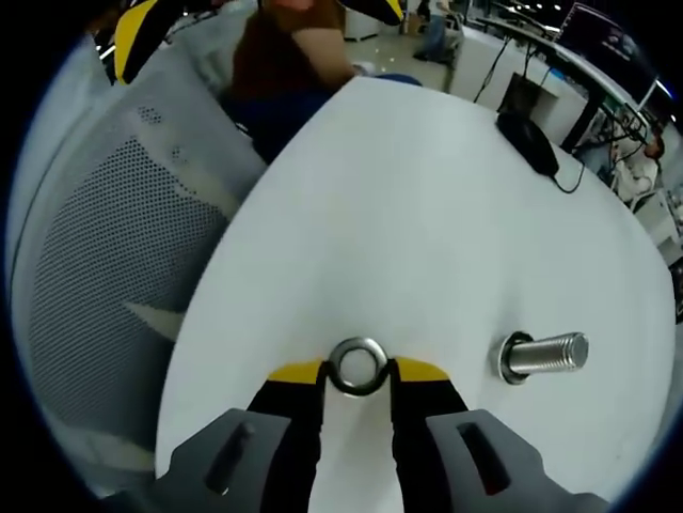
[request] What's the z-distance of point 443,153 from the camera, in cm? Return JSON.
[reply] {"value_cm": 19.4}
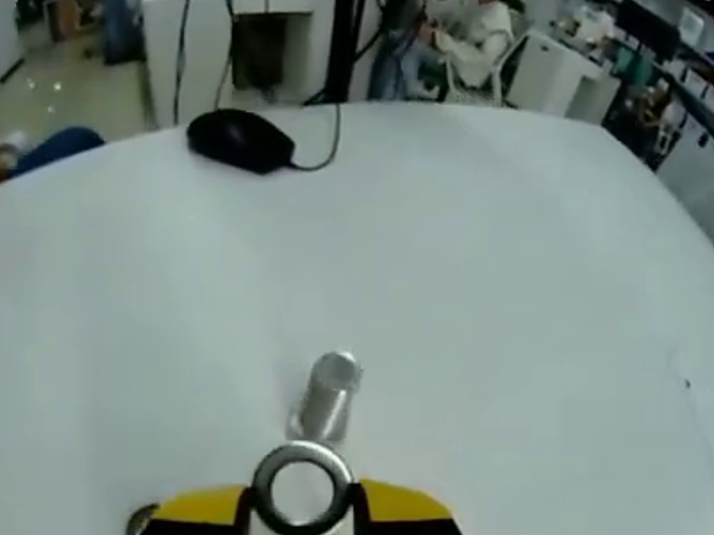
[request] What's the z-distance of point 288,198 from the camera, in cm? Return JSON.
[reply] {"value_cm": 30.7}
